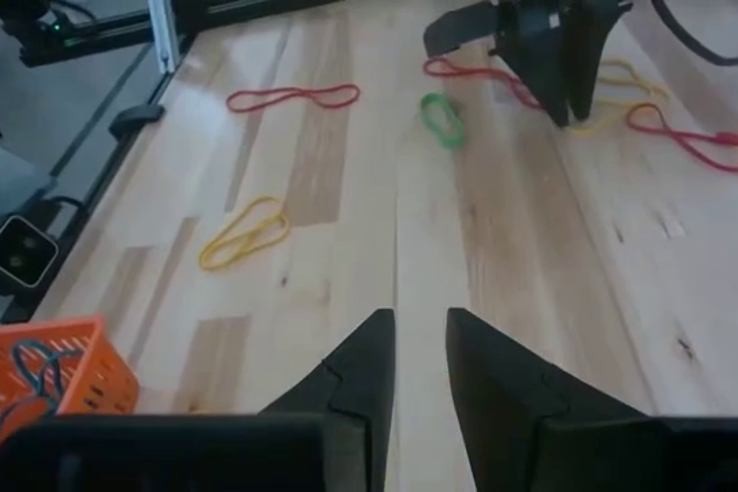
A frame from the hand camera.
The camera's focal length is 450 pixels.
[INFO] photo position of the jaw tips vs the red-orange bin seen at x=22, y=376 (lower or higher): higher
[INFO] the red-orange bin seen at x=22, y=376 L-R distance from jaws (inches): 9 left
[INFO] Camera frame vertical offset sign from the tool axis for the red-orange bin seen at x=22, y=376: down
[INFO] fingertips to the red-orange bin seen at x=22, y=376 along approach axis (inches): 5
